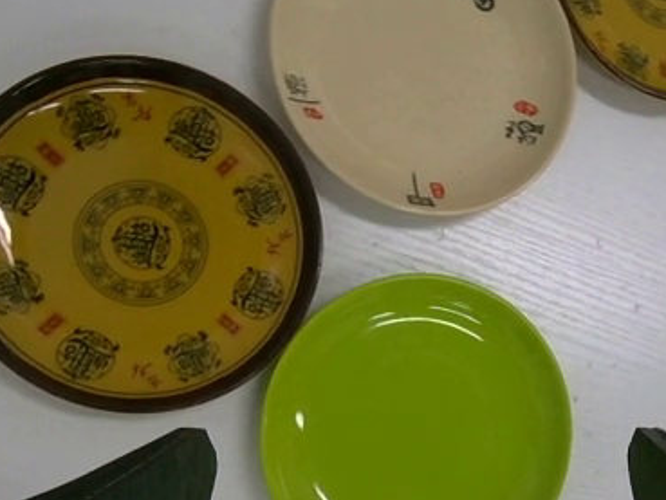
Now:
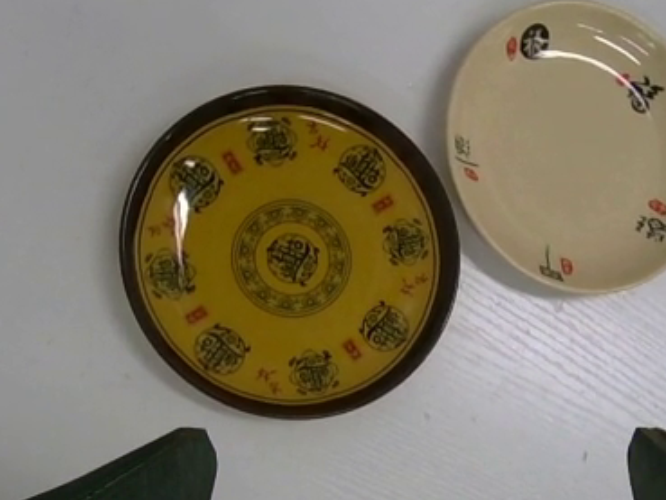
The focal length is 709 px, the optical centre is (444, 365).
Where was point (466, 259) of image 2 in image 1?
[328, 204]
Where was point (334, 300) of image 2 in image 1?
[198, 277]
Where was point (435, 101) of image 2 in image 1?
[259, 41]
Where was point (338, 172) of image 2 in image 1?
[170, 141]
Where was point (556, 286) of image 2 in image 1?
[431, 213]
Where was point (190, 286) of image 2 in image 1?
[37, 295]
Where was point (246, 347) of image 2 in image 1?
[114, 346]
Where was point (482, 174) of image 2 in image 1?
[326, 111]
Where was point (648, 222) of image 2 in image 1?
[518, 126]
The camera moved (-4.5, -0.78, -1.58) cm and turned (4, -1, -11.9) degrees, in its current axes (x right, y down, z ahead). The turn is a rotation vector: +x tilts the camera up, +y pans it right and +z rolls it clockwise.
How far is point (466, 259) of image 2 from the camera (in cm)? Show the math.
Same point in image 1: (328, 204)
Lens distortion: small
With the camera's turn undone = (328, 204) rotated by (-4, 1, 11.9) degrees = (372, 237)
Parallax in x = 372 - 466 = -94 px
Pixels from centre = 372 - 444 = -72 px
Depth = (focal length * move right - pixels from centre * move ahead) / parallax = (709 * (-4.5) - (-72) * (-1.58)) / (-94) = (-3190.5 - 113.76) / (-94) = -3304.26 / (-94) = 35.2 cm
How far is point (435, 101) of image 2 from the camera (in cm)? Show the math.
Same point in image 1: (259, 41)
Lens distortion: small
With the camera's turn undone = (259, 41) rotated by (-4, 1, 11.9) degrees = (341, 71)
Parallax in x = 341 - 435 = -94 px
Pixels from centre = 341 - 444 = -103 px
Depth = (focal length * move right - pixels from centre * move ahead) / parallax = (709 * (-4.5) - (-103) * (-1.58)) / (-94) = (-3190.5 - 162.74) / (-94) = -3353.24 / (-94) = 35.7 cm
